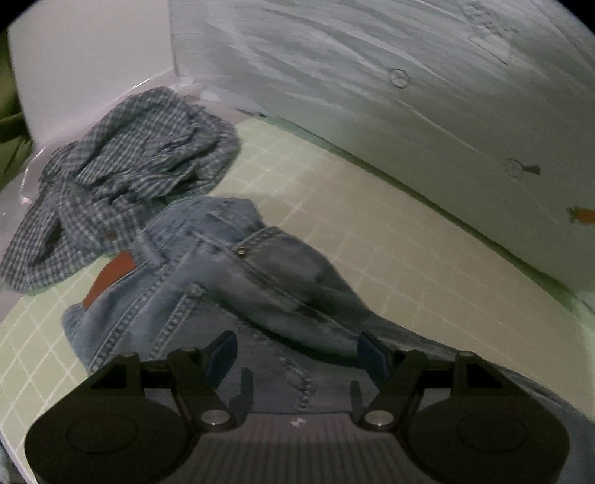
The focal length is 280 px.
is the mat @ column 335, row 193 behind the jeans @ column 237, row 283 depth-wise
yep

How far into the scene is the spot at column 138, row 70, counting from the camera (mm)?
446 millimetres

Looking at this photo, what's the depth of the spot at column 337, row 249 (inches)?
12.8 inches

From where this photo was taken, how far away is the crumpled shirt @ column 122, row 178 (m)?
0.298 metres

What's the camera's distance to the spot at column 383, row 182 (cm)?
42.1 centimetres

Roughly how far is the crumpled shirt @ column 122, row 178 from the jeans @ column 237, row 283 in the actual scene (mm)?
237 millimetres

